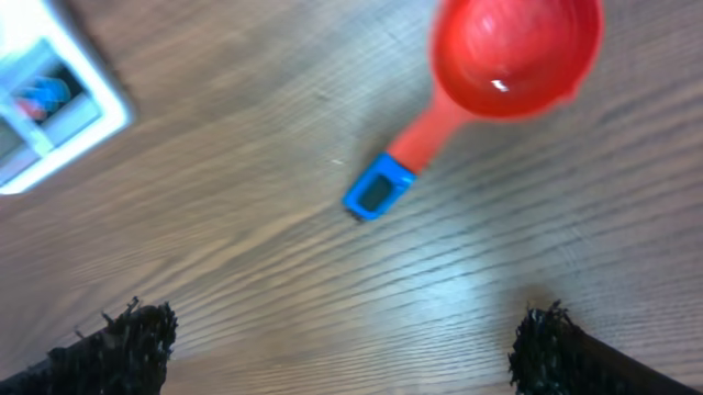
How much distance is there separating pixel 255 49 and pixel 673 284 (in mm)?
268

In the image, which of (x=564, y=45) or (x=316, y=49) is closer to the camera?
(x=564, y=45)

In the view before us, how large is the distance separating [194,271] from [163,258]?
29 mm

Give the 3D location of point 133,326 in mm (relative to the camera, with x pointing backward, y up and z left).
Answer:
(-79, -29, 48)

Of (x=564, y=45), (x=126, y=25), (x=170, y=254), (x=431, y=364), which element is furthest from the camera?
(x=170, y=254)

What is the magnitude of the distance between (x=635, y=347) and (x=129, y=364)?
0.871ft

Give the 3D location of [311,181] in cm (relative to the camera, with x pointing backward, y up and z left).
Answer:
(-22.6, 0.9, 2.3)

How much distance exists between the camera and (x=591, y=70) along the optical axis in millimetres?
168

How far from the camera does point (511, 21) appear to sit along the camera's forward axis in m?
0.165

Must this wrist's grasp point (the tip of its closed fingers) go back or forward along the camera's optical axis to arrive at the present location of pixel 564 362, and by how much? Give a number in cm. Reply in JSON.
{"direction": "back", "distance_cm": 1.8}

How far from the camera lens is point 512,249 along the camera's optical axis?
0.210 metres

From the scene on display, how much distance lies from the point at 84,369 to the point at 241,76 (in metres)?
0.181

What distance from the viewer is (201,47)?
211mm

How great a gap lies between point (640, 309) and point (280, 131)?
236 millimetres

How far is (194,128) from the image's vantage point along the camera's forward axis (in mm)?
233

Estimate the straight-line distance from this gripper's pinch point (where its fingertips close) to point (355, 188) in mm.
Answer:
120

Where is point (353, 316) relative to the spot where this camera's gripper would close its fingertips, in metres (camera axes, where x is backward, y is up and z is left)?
(-0.163, -0.052, -0.004)

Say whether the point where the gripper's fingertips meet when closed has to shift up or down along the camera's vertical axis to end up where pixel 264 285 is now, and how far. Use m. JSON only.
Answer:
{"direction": "down", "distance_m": 0.033}

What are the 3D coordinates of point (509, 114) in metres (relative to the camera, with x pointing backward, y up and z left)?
(-0.167, 0.038, -0.076)

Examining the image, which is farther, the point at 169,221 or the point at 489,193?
the point at 169,221

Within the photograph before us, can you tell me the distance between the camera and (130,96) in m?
0.235

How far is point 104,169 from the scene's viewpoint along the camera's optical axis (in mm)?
264

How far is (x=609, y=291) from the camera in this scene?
204 millimetres

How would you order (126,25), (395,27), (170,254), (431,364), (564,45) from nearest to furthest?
(564,45), (395,27), (126,25), (431,364), (170,254)

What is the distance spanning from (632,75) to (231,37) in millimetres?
208

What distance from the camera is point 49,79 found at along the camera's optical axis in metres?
0.222
